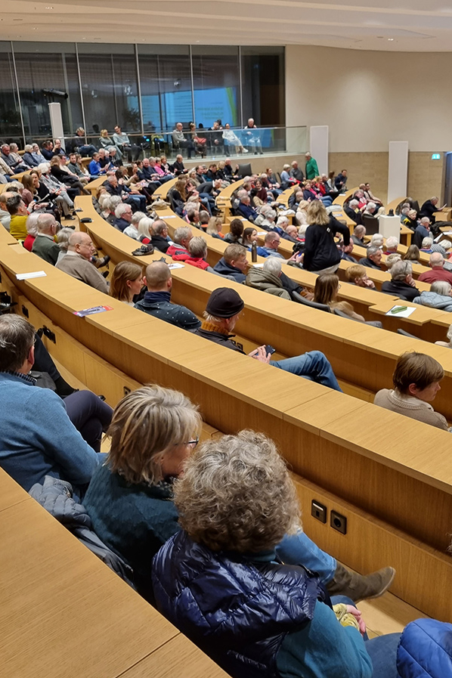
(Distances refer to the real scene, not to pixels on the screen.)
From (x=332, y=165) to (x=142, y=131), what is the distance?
23.5 feet

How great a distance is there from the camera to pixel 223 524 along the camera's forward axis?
4.58ft

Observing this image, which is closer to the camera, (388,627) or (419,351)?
(388,627)

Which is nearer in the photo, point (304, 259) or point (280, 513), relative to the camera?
point (280, 513)

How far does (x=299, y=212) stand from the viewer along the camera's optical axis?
12109mm

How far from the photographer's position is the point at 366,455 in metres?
2.21

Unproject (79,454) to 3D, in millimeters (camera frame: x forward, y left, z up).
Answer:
(2238, 522, -413)

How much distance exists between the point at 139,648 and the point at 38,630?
25cm

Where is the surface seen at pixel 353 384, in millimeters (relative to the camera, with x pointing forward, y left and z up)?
(4301, -876, -312)

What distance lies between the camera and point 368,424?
2415mm

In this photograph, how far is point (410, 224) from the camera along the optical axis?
15536 mm

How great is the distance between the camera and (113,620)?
146 centimetres

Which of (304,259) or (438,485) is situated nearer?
(438,485)

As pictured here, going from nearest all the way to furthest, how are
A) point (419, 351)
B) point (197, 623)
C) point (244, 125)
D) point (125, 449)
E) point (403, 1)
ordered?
1. point (197, 623)
2. point (125, 449)
3. point (419, 351)
4. point (403, 1)
5. point (244, 125)

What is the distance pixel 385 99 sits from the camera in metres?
22.7

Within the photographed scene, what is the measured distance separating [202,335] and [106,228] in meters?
4.79

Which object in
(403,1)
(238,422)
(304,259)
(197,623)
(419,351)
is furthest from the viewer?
(403,1)

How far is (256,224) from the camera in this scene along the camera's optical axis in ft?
37.0

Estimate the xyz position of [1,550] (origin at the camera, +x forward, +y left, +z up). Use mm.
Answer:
(1719, 618, -581)

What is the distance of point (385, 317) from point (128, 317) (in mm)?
2552

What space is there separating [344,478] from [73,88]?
794 inches

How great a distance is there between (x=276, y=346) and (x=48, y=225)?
9.00 ft

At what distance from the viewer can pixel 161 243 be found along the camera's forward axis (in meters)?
7.08
